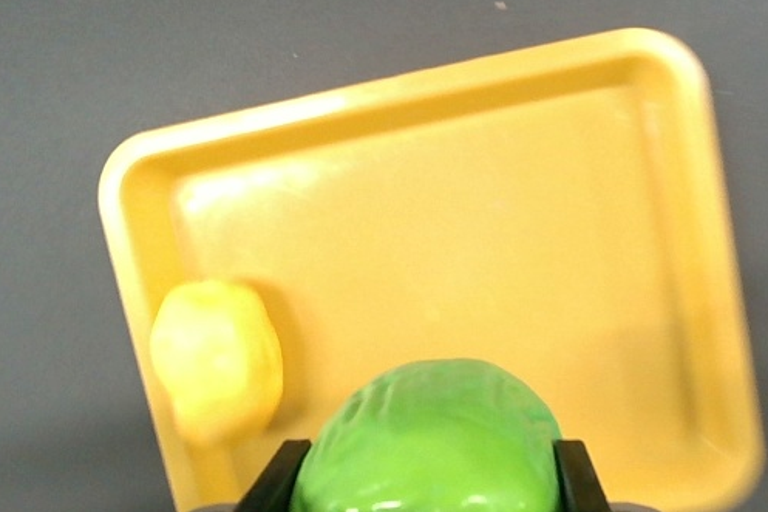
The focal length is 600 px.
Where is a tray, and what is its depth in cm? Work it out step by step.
Location: (515, 211)
Endpoints: (143, 376), (734, 258)
Span in the image = √((734 − 143)² + (376 − 258)²) = 603 px
Actual span ≈ 32.1 cm
Depth = focal length × actual span ÷ span in the image = 600 × 32.1 ÷ 603 = 31.9 cm
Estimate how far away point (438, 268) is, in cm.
34.9
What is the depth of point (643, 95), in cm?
32.8
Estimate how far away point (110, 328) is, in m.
0.363
